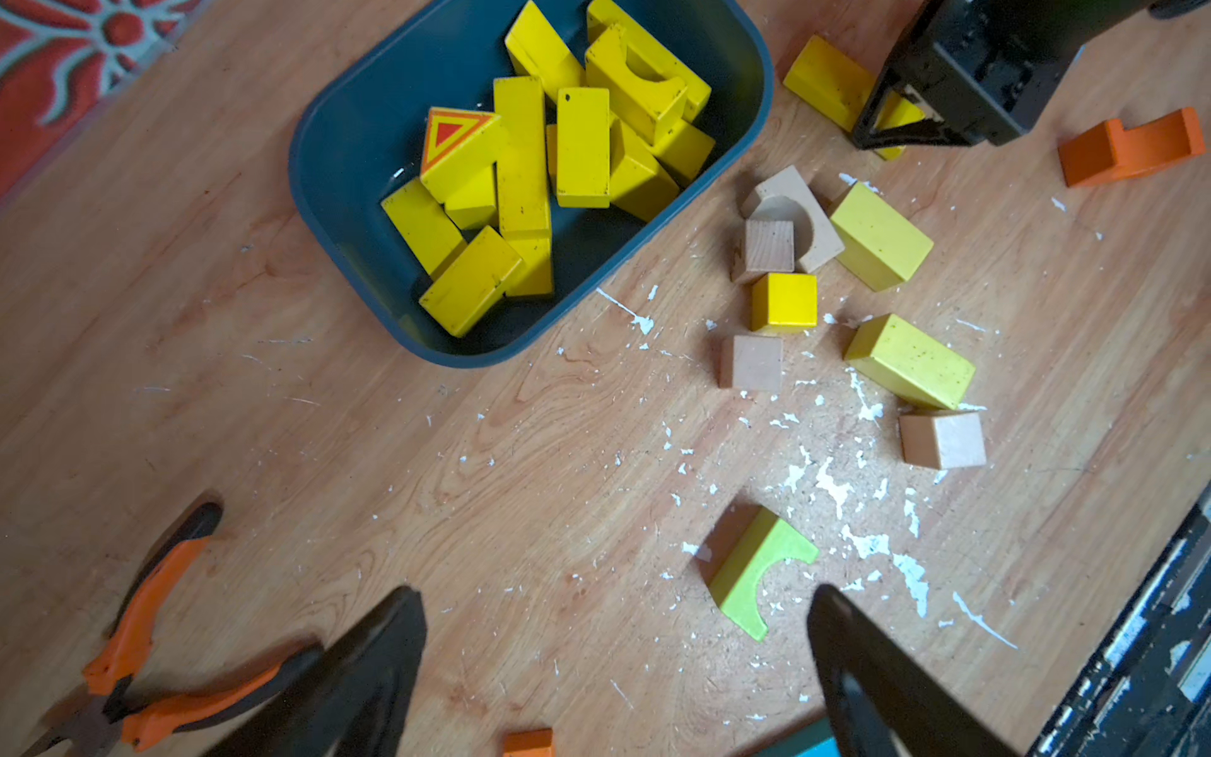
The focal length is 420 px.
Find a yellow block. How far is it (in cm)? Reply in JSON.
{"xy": [893, 353], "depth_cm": 25.0}
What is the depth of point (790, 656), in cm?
26.3
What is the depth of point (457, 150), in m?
0.226
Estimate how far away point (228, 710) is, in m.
0.238
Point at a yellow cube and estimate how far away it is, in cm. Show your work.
Position in the image: (784, 293)
Endpoints: (783, 273), (783, 332)
Apparent span = 332 - 273 = 59 px
Actual span ≈ 3.3 cm
Distance from the camera = focal length × actual span / apparent span = 420 × 3.3 / 59 = 23.5 cm
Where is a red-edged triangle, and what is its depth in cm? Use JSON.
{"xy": [451, 124], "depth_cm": 22.6}
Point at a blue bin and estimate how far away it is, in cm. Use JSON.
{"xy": [355, 148], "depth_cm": 24.6}
